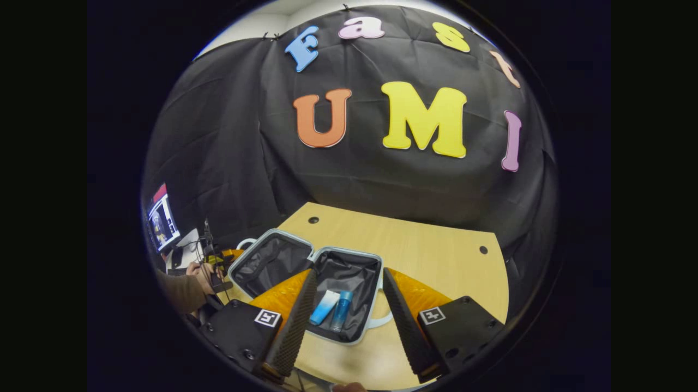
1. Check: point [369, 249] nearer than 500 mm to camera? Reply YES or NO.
NO.
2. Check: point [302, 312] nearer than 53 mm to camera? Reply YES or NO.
NO.
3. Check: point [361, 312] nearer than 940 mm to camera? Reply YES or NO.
YES.
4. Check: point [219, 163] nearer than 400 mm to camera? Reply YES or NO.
NO.
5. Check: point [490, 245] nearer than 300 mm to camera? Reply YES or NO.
NO.
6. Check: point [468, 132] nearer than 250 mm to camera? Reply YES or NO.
NO.
